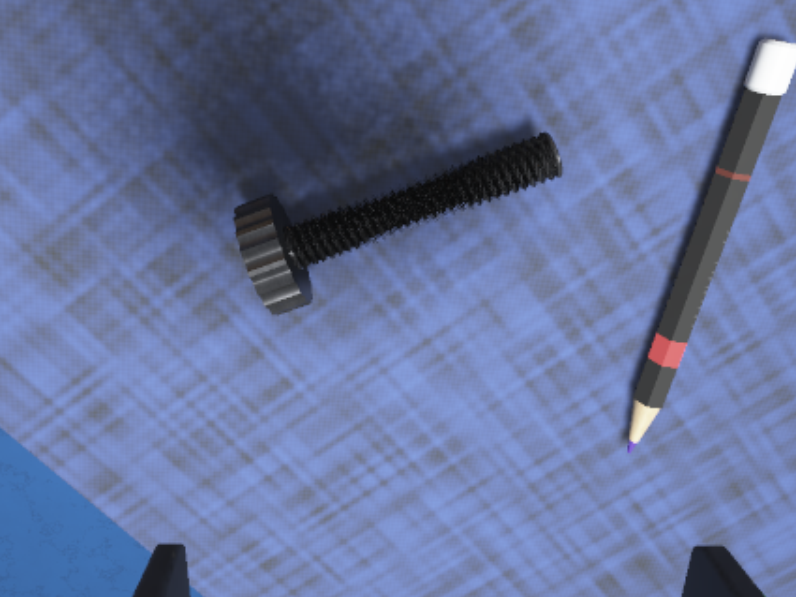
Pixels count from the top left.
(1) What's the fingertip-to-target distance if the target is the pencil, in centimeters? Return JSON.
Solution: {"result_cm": 14.3}
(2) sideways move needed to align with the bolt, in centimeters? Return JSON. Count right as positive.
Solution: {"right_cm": -1.6}
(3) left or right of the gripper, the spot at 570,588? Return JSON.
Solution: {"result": "right"}
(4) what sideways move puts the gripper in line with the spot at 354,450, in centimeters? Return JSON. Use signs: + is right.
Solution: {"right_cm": -0.8}
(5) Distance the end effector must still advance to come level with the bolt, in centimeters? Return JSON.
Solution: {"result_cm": 10.0}
